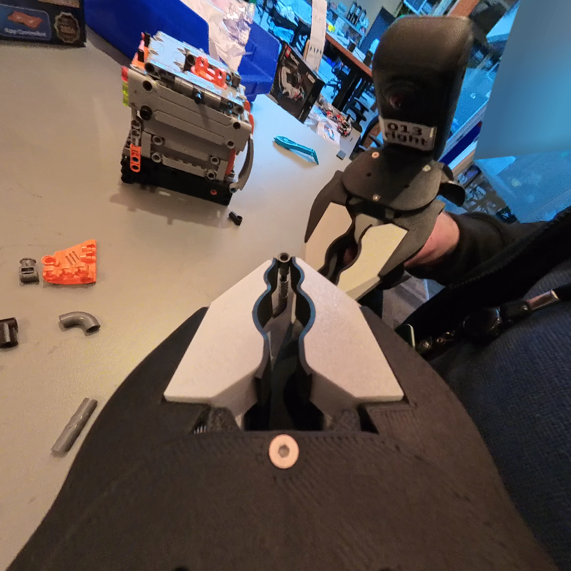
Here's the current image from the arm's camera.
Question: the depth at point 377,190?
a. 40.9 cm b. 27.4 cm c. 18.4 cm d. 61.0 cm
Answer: c. 18.4 cm

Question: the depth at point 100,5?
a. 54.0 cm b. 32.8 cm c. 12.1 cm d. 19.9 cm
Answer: b. 32.8 cm

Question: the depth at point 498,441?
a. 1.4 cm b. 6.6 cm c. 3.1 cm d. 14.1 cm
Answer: d. 14.1 cm

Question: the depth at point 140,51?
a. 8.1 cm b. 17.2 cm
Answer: b. 17.2 cm

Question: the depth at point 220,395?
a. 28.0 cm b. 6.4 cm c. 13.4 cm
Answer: b. 6.4 cm

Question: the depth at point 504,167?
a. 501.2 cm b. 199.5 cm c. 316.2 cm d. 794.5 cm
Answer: c. 316.2 cm

